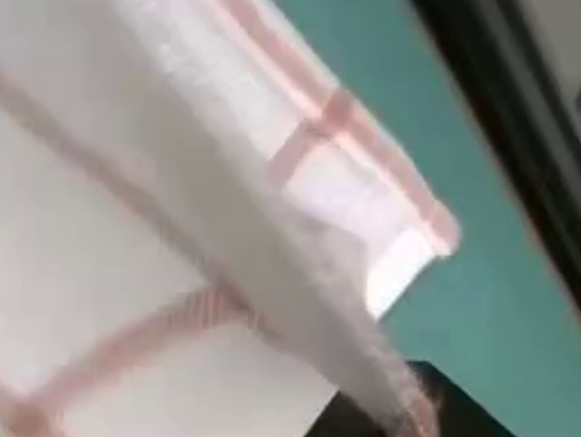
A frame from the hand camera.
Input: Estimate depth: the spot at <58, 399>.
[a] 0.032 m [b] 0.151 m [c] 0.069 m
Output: [b] 0.151 m
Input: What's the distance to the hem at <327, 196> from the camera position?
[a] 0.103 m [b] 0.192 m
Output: [b] 0.192 m
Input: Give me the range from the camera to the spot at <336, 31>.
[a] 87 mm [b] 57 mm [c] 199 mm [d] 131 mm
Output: [c] 199 mm
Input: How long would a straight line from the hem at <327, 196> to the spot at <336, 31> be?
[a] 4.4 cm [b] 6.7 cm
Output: [a] 4.4 cm
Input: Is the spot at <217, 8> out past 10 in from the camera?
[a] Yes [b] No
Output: [b] No
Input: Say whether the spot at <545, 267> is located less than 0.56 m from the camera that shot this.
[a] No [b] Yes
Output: [b] Yes
